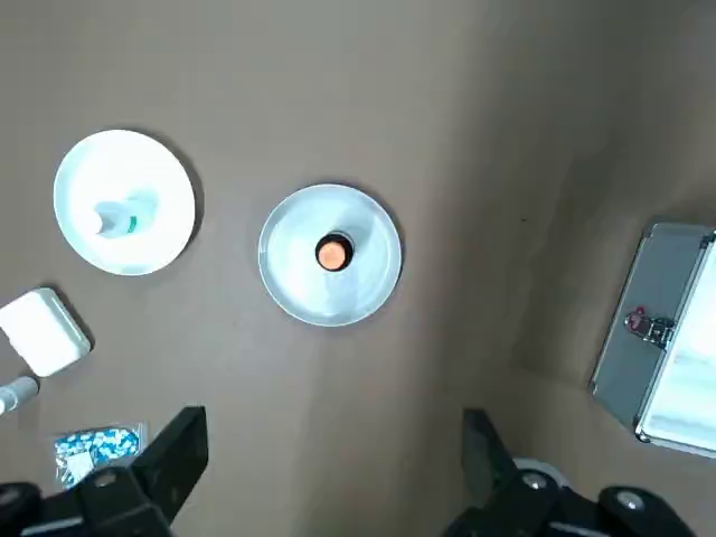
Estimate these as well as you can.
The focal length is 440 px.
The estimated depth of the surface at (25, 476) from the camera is 65 centimetres.
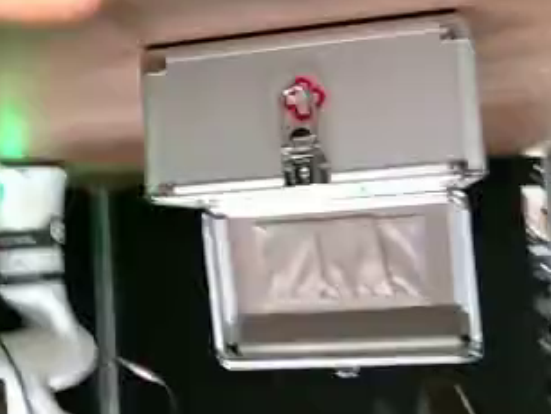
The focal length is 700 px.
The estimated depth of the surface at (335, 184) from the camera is 50 centimetres.
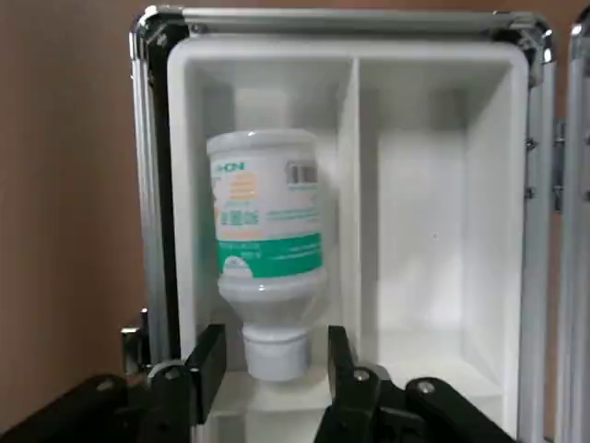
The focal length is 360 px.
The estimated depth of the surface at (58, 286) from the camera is 24 centimetres.
